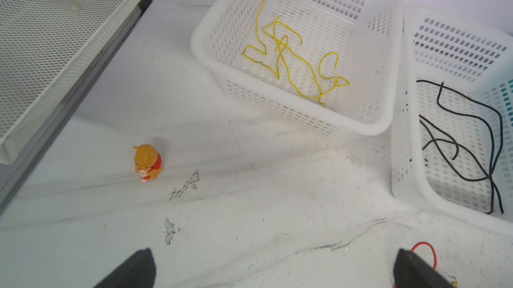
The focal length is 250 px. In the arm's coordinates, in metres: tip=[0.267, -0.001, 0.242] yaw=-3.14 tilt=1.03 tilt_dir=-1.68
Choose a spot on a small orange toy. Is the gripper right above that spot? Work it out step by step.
Small orange toy: pixel (149, 160)
Spot straight below the gripper: (237, 281)
Gap right in the picture ~ -0.115 m
Gap up in the picture ~ 0.114 m
Picture right, in the arm's axes = (cos(yaw), sin(yaw)) = (cos(-3.14), sin(-3.14)) = (-1.000, -0.002)
Picture up, in the arm's axes = (-sin(yaw), cos(yaw)) = (0.002, -1.000)
Move = gap right * picture right + gap up * picture up = -0.115 * (-1.000, -0.002) + 0.114 * (0.002, -1.000) = (0.115, -0.114) m
New position = tip + move = (0.267, -0.001) + (0.115, -0.114) = (0.382, -0.115) m
Length of the move = sqrt(0.115**2 + (-0.114)**2) = 0.162 m
Lined up (within 0.02 m)? 0.162 >= 0.02, so no
